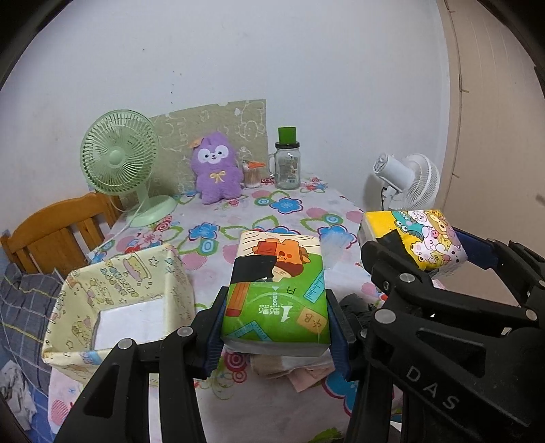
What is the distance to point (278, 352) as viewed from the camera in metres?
0.10

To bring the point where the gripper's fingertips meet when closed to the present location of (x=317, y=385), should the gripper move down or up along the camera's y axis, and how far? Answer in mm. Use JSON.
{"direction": "down", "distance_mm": 127}

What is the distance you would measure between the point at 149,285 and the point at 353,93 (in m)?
0.86

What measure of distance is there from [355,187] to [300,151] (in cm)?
31.9

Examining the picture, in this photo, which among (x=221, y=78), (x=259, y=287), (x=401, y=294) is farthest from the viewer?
(x=221, y=78)

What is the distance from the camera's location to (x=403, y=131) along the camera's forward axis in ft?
2.48

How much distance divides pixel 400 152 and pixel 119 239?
1.16 metres

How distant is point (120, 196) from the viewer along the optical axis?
596 mm

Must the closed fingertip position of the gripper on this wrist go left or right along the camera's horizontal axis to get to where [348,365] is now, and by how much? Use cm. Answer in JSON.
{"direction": "right", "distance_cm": 2.7}

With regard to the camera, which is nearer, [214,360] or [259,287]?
[214,360]

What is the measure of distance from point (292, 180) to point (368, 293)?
41.7 cm

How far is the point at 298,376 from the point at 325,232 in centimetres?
29.8

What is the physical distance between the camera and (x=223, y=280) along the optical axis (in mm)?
329

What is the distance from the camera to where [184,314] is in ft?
0.67

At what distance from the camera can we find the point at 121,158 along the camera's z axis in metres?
0.35

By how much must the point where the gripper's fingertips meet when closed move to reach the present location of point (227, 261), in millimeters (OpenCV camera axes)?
(-84, 7, 235)

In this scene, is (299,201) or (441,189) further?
(441,189)

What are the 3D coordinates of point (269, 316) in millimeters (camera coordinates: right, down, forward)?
(-2, 37, 94)

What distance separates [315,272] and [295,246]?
0.02 m

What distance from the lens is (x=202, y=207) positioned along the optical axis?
1.826 ft

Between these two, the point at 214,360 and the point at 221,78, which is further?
the point at 221,78

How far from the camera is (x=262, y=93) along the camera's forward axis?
56.1 cm

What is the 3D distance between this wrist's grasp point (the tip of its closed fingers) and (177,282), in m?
0.14

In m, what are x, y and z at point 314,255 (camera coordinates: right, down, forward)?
(0.024, 0.010, 0.122)

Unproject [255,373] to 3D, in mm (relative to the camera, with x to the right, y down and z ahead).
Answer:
(-21, 148, 195)

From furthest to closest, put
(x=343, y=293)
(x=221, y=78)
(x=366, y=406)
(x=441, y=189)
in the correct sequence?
(x=441, y=189), (x=221, y=78), (x=343, y=293), (x=366, y=406)

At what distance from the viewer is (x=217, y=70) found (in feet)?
1.56
